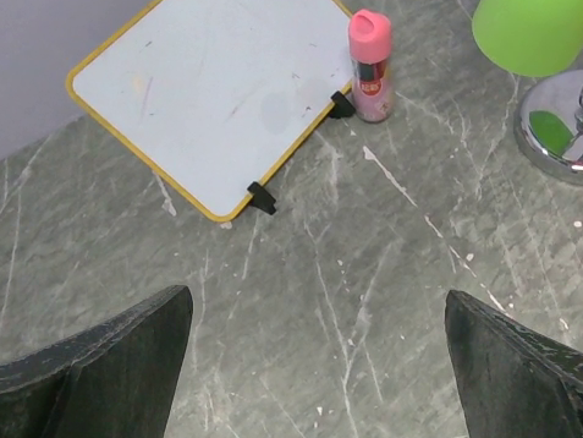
Could you tell me how far apart the surface at column 565, row 304 and the surface at column 447, row 430 really are? Tell me briefly.
Answer:
15.9 centimetres or so.
does the camera sit more than 80 centimetres from the surface at column 447, row 430
Return a boolean.
Answer:
false
please estimate depth for the surface at column 132, row 118
Tell me briefly.
Answer:
Approximately 49.4 centimetres.
how far away is the surface at column 126, row 5 from the camera in this shot
Tell me briefly.
Answer:
Roughly 59.0 centimetres.
